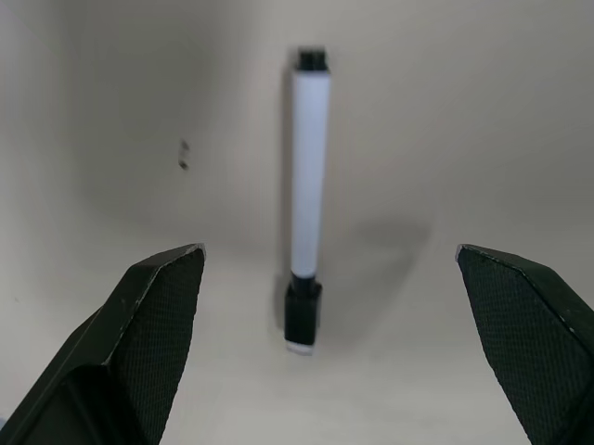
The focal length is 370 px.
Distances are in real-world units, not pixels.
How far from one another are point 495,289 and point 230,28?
0.09m

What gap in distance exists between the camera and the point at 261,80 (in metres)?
0.10

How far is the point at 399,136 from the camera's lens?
4.01 inches

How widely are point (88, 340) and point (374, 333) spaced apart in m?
0.10

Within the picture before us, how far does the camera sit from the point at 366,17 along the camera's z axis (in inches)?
3.48

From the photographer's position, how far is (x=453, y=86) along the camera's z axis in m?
0.09

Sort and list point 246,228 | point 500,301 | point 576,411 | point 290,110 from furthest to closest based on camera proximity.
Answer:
1. point 246,228
2. point 290,110
3. point 500,301
4. point 576,411

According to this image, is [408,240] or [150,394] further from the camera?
[408,240]

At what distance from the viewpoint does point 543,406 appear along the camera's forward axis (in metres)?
0.07

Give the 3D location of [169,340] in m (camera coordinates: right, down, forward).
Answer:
(-0.026, 0.024, 0.076)

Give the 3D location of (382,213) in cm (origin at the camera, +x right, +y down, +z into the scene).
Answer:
(2.7, -0.4, 11.5)

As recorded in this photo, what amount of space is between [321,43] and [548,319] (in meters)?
0.08

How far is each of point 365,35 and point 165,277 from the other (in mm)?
74

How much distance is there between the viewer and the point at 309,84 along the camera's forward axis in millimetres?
98

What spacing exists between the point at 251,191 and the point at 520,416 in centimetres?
9.1

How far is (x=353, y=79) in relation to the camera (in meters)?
0.10

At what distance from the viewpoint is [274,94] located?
102 millimetres

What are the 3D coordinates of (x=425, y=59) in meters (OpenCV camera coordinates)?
(0.032, -0.041, 0.091)

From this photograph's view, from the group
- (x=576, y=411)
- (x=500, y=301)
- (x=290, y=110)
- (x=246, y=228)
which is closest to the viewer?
(x=576, y=411)

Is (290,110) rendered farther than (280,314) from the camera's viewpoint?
No

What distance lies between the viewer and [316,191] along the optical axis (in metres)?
0.12

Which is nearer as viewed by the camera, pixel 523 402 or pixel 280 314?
pixel 523 402

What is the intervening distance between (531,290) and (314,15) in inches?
3.12
